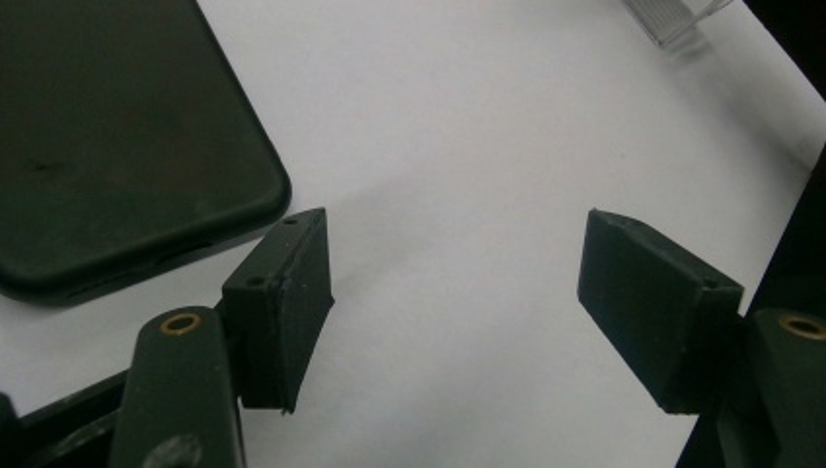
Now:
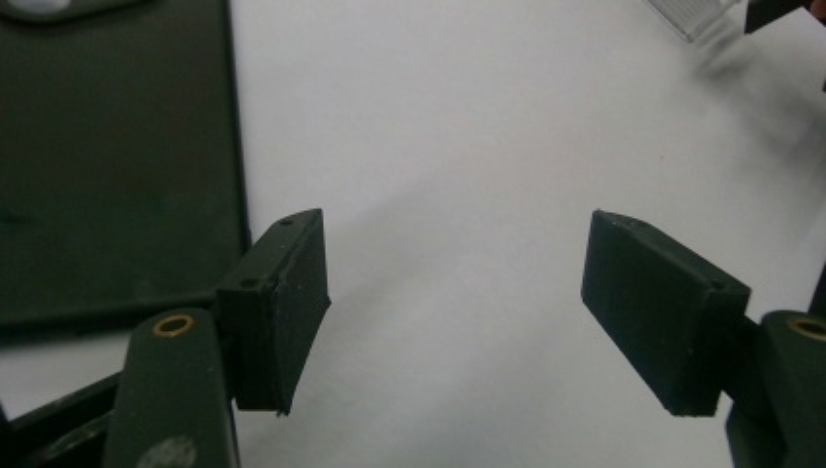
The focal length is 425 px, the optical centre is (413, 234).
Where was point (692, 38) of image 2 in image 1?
[664, 45]
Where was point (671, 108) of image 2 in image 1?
[636, 108]
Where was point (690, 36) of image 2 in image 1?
[662, 42]
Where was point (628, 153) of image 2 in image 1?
[590, 146]
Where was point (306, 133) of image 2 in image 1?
[252, 82]
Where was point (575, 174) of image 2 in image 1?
[535, 160]
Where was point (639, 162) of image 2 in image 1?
[600, 157]
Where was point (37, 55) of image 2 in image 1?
out of view
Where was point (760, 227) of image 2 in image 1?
[709, 233]
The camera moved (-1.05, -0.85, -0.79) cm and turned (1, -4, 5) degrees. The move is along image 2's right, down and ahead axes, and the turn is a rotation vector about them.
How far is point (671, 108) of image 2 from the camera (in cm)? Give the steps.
Match in image 1: (636, 108)
Lens distortion: small
With the camera's turn undone = (636, 108) rotated by (-1, 4, -5) degrees = (662, 90)
Disparity in y = 90 − 108 = -18 px
Pixels from centre = 90 − 234 = -144 px
Depth = (focal length × move down − pixels from centre × move ahead) ÷ disparity = (425 × (-0.85) − (-144) × (-0.79)) ÷ (-18) = (-361.25 − 113.76) ÷ (-18) = -475.01 ÷ (-18) = 26.4 cm
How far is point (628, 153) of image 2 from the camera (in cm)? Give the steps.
Match in image 1: (590, 146)
Lens distortion: small
With the camera's turn undone = (590, 146) rotated by (-1, 4, -5) degrees = (617, 134)
Disparity in y = 134 − 153 = -19 px
Pixels from centre = 134 − 234 = -100 px
Depth = (focal length × move down − pixels from centre × move ahead) ÷ disparity = (425 × (-0.85) − (-100) × (-0.79)) ÷ (-19) = (-361.25 − 79) ÷ (-19) = -440.25 ÷ (-19) = 23.2 cm
